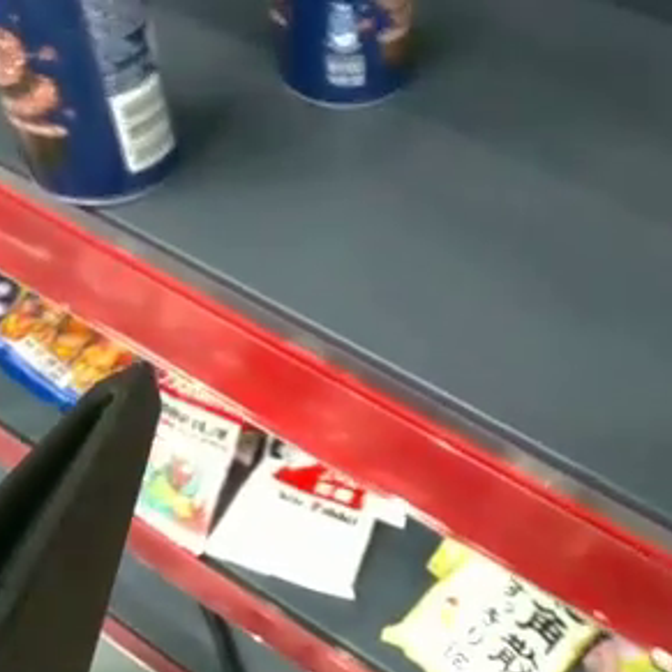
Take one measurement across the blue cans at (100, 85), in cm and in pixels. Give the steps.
True size ≈ 5.8 cm
Edge pixels: (4, 110), (158, 71)
Size in pixels = √((158 - 4)² + (110 - 71)²) = 159 px
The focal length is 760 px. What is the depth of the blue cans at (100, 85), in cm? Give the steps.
Distance from the camera = focal length · true size / size in pixels = 760 · 5.8 / 159 = 27.7 cm
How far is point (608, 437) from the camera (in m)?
0.265
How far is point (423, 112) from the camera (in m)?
0.363
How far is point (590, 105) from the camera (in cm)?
37.4
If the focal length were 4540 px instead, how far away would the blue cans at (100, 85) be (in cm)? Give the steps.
Distance from the camera = focal length · true size / size in pixels = 4540 · 5.8 / 159 = 165.6 cm
